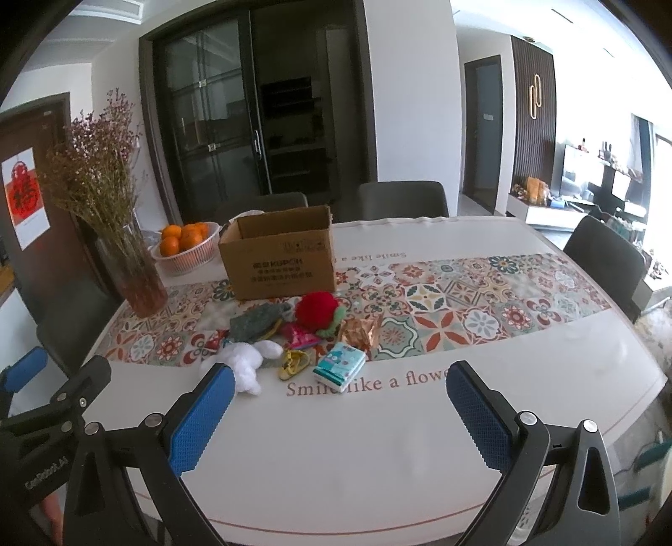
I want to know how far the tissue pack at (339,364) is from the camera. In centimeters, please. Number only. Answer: 38.2
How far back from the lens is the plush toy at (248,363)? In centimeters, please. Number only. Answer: 37.1
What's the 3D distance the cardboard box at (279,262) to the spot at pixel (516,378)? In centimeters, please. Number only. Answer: 49.9
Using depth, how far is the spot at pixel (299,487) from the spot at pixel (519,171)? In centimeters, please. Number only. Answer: 324.2
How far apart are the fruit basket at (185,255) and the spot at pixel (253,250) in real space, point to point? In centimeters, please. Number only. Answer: 34.5
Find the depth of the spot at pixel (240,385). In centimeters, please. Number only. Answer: 34.9
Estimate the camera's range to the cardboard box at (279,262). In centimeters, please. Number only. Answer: 51.4
